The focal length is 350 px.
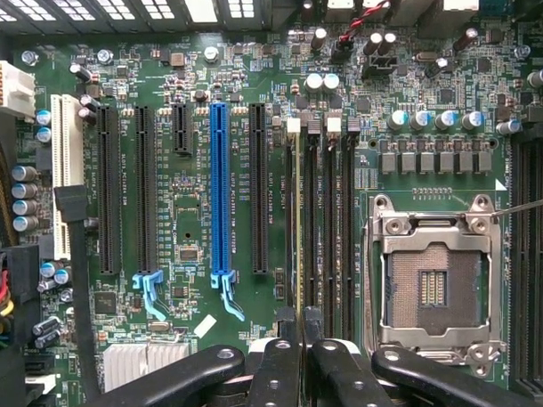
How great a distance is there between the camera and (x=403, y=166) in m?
0.19

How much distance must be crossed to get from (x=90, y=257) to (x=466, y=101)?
228 millimetres

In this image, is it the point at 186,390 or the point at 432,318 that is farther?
the point at 432,318

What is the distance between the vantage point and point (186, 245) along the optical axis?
0.20 m

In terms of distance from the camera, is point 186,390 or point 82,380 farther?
point 82,380

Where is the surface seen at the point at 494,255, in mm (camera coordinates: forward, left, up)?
(194, -124, -29)

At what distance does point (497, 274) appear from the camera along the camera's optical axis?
0.19 meters

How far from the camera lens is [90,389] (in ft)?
0.63

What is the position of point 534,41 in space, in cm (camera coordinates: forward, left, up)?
(19.5, -14.6, 9.0)

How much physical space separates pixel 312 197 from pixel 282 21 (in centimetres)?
9.8

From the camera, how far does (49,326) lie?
190mm

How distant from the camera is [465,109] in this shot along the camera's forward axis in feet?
0.64

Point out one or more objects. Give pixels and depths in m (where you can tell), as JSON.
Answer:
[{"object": "motherboard", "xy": [190, 214], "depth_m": 0.195}, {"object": "ram", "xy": [298, 258]}]

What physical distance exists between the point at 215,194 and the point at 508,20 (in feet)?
0.62

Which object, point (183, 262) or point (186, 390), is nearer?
point (186, 390)

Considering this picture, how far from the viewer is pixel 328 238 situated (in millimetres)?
192

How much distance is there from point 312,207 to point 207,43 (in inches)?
4.25

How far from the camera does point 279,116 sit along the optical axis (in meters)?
0.19
